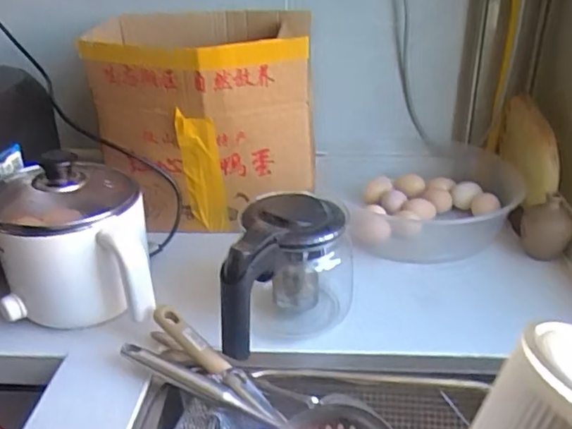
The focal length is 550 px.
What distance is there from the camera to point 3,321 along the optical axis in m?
0.62

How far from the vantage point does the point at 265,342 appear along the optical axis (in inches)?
23.56

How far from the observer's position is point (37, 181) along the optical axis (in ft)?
1.93

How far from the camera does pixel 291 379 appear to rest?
1.823 ft

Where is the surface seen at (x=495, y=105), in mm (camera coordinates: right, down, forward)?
(325, -169, 857)

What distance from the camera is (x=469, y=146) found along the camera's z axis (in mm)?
862

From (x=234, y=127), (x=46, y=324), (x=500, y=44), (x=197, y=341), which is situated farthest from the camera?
(x=500, y=44)

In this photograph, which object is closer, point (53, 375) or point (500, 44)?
point (53, 375)

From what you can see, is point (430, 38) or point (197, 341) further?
point (430, 38)

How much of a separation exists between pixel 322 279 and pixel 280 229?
12.9 centimetres

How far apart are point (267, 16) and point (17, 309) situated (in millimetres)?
502

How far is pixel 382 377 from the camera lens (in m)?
0.55

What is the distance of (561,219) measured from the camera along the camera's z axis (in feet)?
2.30

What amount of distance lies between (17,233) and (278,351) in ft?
0.95

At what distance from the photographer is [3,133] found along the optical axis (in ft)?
2.13

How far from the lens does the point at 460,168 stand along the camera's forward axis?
88.4 centimetres

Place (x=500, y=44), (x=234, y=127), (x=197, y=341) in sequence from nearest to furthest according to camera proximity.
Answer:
(x=197, y=341) → (x=234, y=127) → (x=500, y=44)

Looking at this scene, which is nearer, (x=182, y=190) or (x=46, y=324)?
(x=46, y=324)

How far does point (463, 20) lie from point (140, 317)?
0.66 m

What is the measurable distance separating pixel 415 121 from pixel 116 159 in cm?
47.3

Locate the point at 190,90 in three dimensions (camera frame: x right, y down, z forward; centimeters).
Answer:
(-11.3, -14.6, 65.2)

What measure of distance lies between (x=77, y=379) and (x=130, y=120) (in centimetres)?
31.5

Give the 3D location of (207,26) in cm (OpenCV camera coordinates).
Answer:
(-11.2, -26.8, 78.9)
